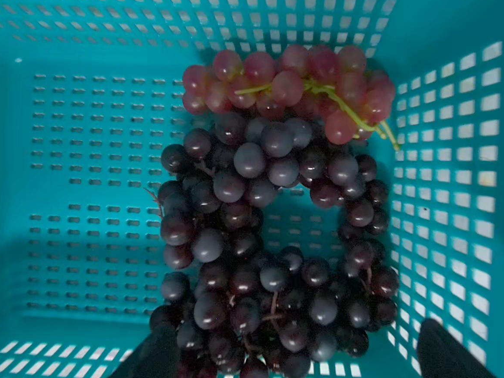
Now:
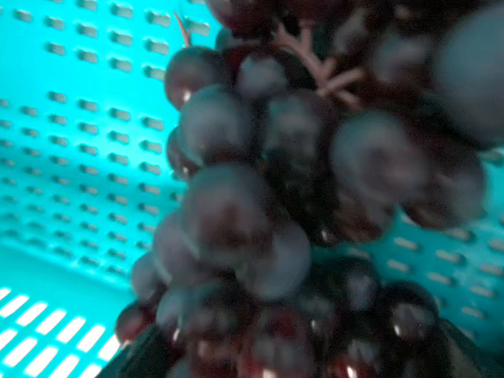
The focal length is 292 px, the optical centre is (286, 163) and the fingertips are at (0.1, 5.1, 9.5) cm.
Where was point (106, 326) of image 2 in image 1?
[105, 346]
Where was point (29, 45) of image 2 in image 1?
[59, 182]
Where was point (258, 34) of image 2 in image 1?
[188, 169]
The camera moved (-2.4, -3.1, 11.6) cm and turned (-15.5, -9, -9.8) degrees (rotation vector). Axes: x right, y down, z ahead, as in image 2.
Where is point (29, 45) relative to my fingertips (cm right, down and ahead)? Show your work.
Match in image 1: (59, 182)
Lens distortion: small
With the camera's turn undone = (59, 182) rotated by (15.5, 9, 9.8) degrees = (125, 71)
Shift in x = 125 − 29 = 96 px
Pixels from centre = 125 − 286 = -161 px
Depth = (focal length × move right − pixels from centre × move ahead) ÷ shift = (292 × (-2.4) − (-161) × 11.6) ÷ 96 = (-700.8 − (-1867.6)) ÷ 96 = 1166.8 ÷ 96 = 12.2 cm
Right of the camera ≈ -10.8 cm
Down from the camera ≈ -4.6 cm
Offset = (right, down, depth) − fingertips = (-10.8, -4.6, 12.2) − (0.1, 5.1, 9.5) = (-10.9, -9.7, 2.7) cm
Is that point where the fingertips would close? no
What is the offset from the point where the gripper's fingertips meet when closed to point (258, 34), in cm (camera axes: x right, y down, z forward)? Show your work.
Match in image 1: (188, 169)
Lens distortion: small, but non-square pixels can throw off triangulation
Estimated depth ≈ 7.9 cm
Right of the camera ≈ -0.8 cm
Down from the camera ≈ -3.3 cm
Offset = (right, down, depth) − fingertips = (-0.8, -3.3, 7.9) − (0.1, 5.1, 9.5) = (-0.9, -8.4, -1.6) cm
Is that point where the fingertips would close? no
